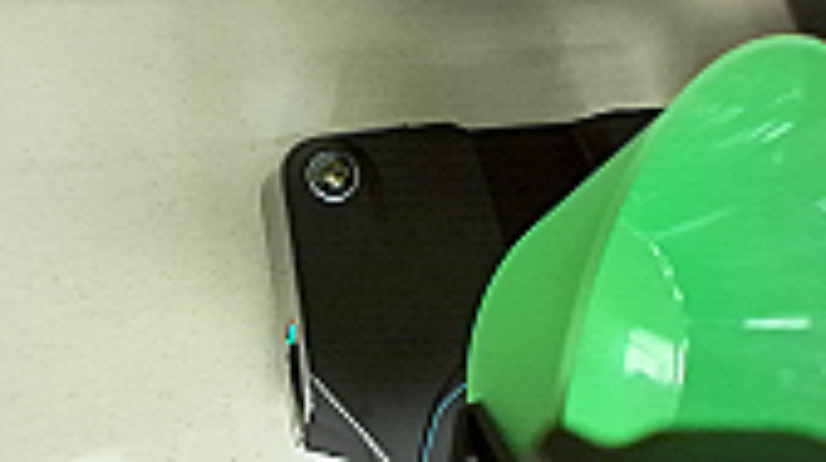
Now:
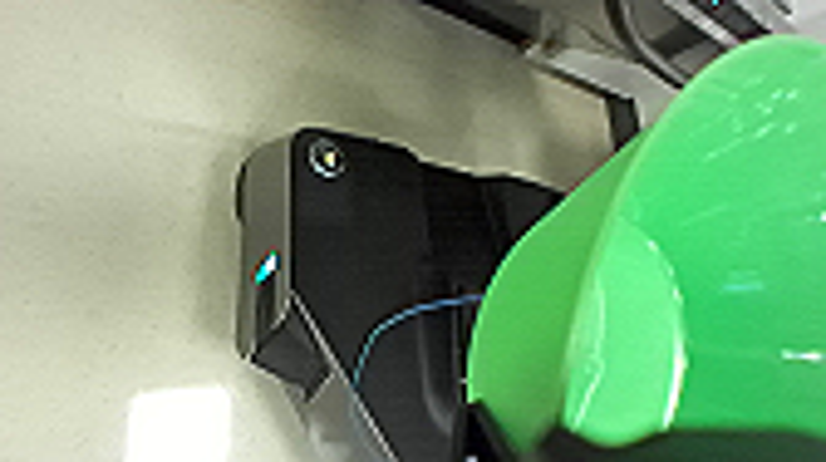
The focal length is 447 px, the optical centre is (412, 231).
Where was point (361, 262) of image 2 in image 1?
[405, 309]
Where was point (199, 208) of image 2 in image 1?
[247, 250]
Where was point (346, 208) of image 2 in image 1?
[373, 236]
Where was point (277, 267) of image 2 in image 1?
[297, 339]
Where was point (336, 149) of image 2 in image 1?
[346, 159]
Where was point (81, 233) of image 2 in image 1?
[139, 307]
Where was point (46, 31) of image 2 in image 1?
[60, 105]
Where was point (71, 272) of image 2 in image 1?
[139, 351]
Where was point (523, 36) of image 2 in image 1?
out of view
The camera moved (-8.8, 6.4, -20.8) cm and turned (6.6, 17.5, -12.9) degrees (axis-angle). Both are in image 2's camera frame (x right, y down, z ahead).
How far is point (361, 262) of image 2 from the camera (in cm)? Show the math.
Match in image 1: (405, 309)
Lens distortion: small
With the camera's turn undone = (405, 309) rotated by (-6.6, -17.5, 12.9) degrees = (237, 350)
Parallax in x = 237 - 361 = -124 px
Pixels from centre = 237 - 412 = -175 px
Depth = (focal length * move right - pixels from centre * move ahead) / parallax = (447 * (-8.8) - (-175) * (-20.8)) / (-124) = (-3933.6 - 3640) / (-124) = -7573.6 / (-124) = 61.1 cm
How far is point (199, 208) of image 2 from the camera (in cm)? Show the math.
Match in image 1: (247, 250)
Lens distortion: small
With the camera's turn undone = (247, 250) rotated by (-6.6, -17.5, 12.9) degrees = (58, 248)
Parallax in x = 58 - 199 = -141 px
Pixels from centre = 58 - 412 = -354 px
Depth = (focal length * move right - pixels from centre * move ahead) / parallax = (447 * (-8.8) - (-354) * (-20.8)) / (-141) = (-3933.6 - 7363.2) / (-141) = -11296.8 / (-141) = 80.1 cm
